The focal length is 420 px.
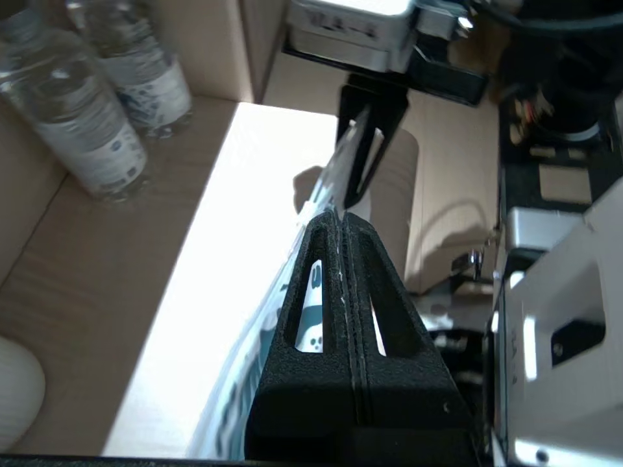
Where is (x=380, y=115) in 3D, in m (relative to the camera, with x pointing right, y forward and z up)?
(0.047, 0.292, 0.081)

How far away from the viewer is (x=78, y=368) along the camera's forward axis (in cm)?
34.3

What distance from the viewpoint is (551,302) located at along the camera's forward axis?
380 mm

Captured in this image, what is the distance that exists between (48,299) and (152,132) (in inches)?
7.72

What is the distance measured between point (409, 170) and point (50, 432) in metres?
0.402

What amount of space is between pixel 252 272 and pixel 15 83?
0.764ft

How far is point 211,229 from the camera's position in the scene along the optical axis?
0.408 meters

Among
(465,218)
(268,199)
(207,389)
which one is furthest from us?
(465,218)

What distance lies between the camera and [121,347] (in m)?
0.352

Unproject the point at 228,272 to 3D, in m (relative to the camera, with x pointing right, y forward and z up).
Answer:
(-0.076, 0.386, -0.036)

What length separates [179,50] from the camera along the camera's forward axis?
0.437 metres

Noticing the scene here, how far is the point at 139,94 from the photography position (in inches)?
15.83

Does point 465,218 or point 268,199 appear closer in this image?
point 268,199

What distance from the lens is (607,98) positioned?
1.673 feet

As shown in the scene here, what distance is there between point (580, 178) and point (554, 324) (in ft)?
0.765

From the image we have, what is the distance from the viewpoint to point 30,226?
401 millimetres

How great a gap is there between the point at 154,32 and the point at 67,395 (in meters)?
0.321

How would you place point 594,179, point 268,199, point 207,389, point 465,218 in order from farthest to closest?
point 465,218, point 594,179, point 268,199, point 207,389

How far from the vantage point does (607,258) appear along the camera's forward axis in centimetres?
28.9

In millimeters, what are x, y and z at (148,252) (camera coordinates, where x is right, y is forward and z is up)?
(-154, 395, -18)

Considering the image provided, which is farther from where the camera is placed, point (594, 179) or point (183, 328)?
point (594, 179)

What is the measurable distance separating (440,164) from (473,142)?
0.488 ft
